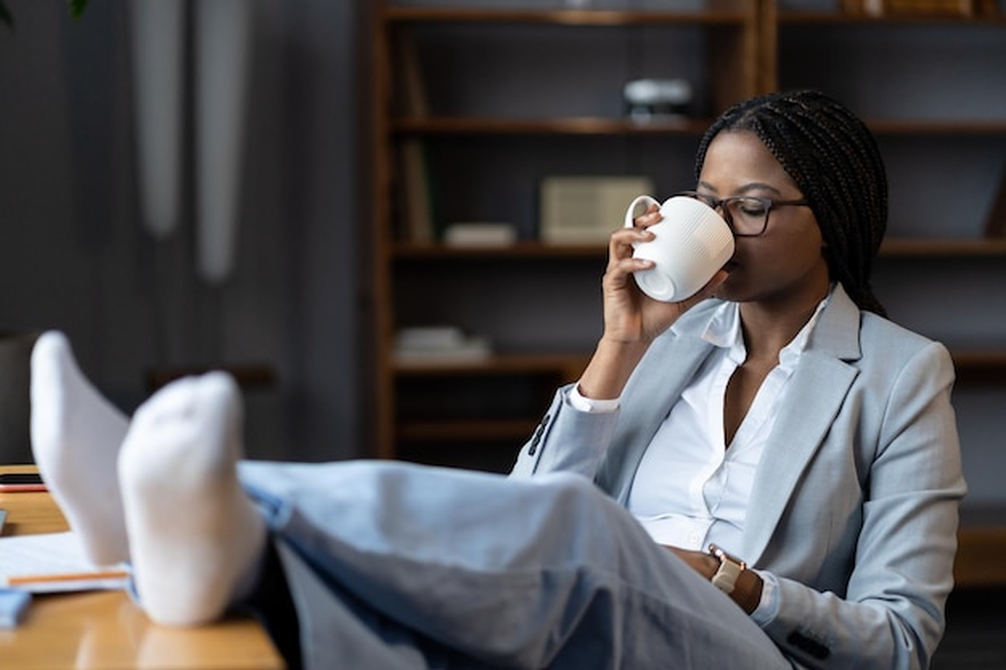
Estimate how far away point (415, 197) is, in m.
3.869
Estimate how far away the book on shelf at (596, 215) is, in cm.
395.3
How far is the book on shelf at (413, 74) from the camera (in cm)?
388.7
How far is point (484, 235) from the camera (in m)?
3.877
